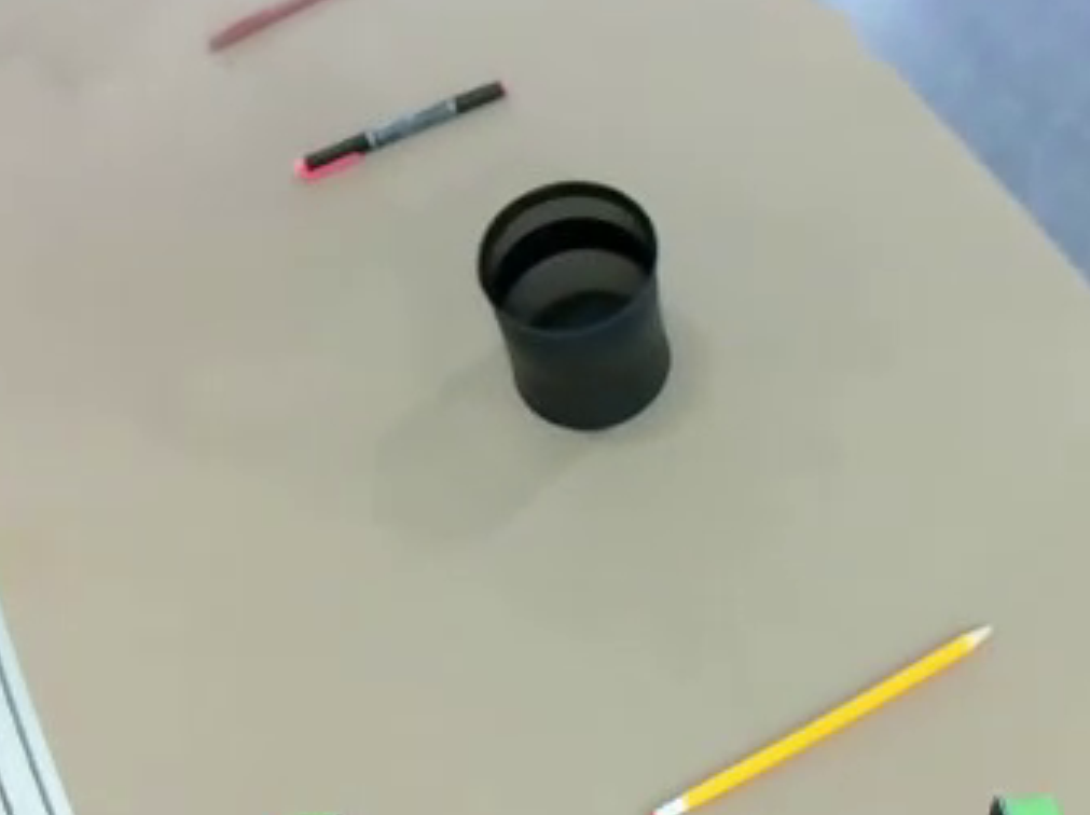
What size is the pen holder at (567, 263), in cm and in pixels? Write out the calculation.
Real span ~ 11.9 cm
Opposite edges: (559, 186), (587, 427)
Span in pixels = sqrt((587 - 559)**2 + (427 - 186)**2) = 243 px
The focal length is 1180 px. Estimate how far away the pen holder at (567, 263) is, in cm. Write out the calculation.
Depth = focal length * real span / span in pixels = 1180 * 11.9 / 243 = 57.8 cm
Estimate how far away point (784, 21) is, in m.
0.689
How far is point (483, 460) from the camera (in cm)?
59.1
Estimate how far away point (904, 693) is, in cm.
53.2
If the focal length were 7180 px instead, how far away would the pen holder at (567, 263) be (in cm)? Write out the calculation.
Depth = focal length * real span / span in pixels = 7180 * 11.9 / 243 = 351.6 cm
